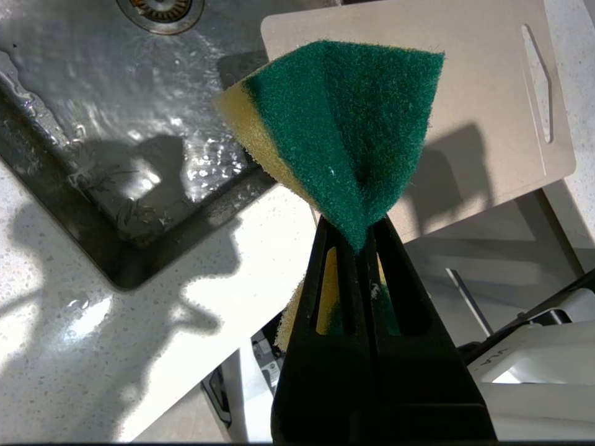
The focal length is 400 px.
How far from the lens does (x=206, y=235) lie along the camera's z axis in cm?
37.7

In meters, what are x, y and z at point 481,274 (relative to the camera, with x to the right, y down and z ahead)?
(0.381, 0.107, 0.809)

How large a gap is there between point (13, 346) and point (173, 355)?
0.12 meters

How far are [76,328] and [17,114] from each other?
23.5 cm

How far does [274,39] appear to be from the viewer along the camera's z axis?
0.32 meters

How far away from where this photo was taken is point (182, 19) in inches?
19.35

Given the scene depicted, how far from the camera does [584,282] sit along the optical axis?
1.580 feet

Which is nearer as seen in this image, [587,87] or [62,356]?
[62,356]

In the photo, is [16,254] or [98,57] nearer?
[16,254]

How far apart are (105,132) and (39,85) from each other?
7.6 cm

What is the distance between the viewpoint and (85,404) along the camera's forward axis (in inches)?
13.36

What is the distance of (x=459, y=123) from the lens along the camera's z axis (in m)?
0.40

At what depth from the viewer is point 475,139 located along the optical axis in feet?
1.35

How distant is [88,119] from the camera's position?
453 mm

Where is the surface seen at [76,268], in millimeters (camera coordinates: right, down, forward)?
(-179, 37, 335)

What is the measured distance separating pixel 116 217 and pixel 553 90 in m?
0.51

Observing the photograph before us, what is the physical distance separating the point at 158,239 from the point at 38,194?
14.7 centimetres

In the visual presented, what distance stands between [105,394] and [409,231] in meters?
0.32

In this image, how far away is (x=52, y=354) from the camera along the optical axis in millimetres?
331

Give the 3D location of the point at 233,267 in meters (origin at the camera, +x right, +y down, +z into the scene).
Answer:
(-0.059, 0.042, 0.377)
